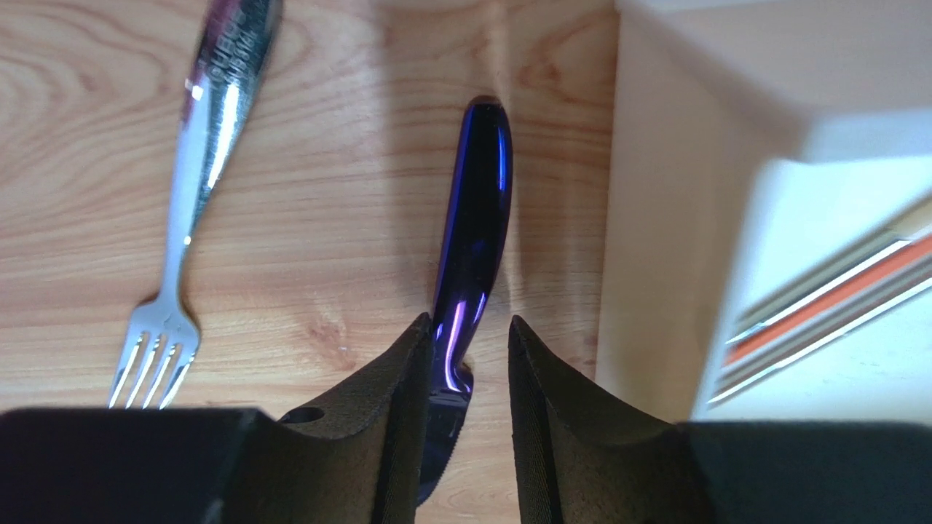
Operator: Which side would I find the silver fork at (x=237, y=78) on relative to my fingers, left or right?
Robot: Left.
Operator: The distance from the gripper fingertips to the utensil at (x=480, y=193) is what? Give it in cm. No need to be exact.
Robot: 5 cm.
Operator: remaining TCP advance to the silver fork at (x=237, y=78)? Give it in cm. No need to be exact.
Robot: 2 cm.
